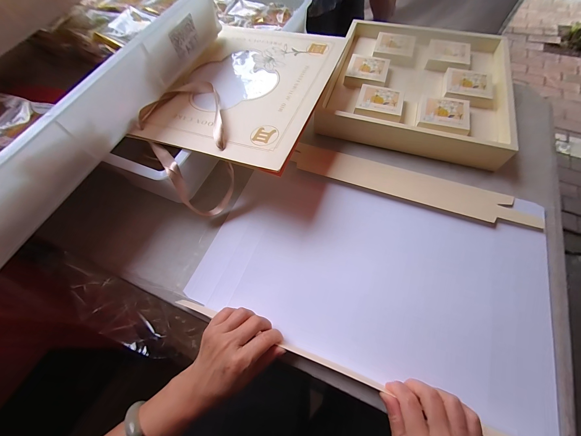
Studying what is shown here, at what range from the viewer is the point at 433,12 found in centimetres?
167.2

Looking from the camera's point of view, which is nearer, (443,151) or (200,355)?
(200,355)

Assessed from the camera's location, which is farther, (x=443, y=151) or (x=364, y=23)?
(x=364, y=23)

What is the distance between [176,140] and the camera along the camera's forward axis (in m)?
0.381

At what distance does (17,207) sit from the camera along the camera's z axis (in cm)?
29.6

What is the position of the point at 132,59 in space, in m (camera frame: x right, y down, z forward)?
(-0.234, -0.235, 0.364)

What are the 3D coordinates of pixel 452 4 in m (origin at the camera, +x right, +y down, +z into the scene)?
(1.053, -1.386, 1.596)

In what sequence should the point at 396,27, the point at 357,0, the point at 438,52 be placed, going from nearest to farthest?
the point at 438,52, the point at 396,27, the point at 357,0

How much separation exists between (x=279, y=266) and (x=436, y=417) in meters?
0.257

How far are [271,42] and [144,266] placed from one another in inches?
19.65

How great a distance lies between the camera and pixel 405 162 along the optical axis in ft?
1.575

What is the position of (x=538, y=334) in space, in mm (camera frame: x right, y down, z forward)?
(333, 156, 330)

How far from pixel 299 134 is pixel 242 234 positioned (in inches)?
7.25

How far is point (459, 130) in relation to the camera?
44.0cm

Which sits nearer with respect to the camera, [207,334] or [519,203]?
[207,334]

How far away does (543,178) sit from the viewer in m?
0.444

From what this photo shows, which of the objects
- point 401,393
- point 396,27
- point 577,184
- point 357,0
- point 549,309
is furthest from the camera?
point 577,184

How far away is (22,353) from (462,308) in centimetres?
63.0

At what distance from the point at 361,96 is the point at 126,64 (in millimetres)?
401

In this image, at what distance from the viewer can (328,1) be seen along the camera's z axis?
3.194 ft

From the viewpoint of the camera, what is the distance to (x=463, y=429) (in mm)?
252

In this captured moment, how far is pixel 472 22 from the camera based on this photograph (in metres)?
1.553

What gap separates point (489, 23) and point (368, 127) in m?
1.769
